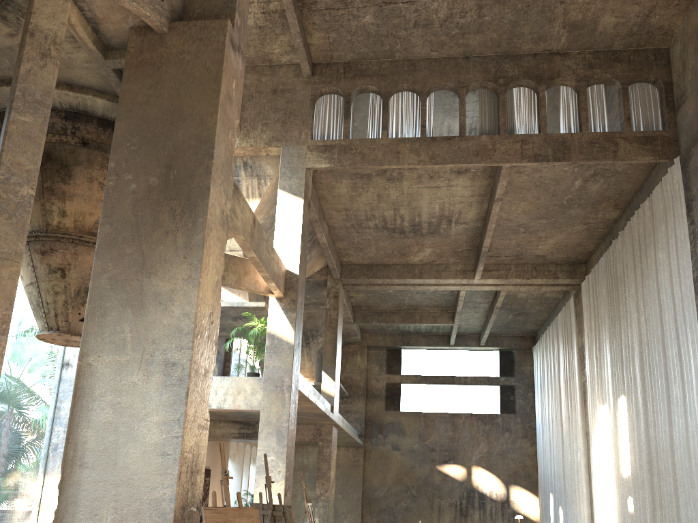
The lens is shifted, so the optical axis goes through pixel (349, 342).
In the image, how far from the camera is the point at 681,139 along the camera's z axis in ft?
41.0

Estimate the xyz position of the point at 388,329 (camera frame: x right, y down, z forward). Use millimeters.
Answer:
(1865, -627, 28510)

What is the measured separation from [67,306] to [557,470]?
19.3 metres

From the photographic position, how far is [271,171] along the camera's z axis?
14282 mm

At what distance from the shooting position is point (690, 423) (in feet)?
37.8

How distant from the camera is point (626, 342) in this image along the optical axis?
15.3 m

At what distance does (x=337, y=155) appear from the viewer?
1350 centimetres

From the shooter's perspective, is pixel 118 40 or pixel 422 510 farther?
pixel 422 510

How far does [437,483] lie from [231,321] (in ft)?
49.5

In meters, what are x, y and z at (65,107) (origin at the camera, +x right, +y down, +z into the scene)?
(-3.63, -3.01, 7.68)

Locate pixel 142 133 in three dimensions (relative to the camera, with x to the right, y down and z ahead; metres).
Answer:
(-2.09, -2.12, 6.06)

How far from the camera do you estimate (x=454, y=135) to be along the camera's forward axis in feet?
66.6

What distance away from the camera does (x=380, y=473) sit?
28076mm

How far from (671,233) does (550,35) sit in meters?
5.04

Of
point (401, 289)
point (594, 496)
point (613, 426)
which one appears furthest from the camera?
point (401, 289)

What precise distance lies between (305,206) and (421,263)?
24.9 feet

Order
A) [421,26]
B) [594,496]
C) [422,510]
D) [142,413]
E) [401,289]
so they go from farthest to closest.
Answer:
[422,510] > [401,289] > [594,496] > [421,26] > [142,413]

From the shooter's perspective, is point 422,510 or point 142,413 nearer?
point 142,413

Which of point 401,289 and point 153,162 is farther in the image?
point 401,289

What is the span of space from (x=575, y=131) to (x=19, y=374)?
51635 millimetres

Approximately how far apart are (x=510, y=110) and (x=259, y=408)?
8793 mm

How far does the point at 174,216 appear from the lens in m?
5.78

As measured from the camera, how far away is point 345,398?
28810 mm
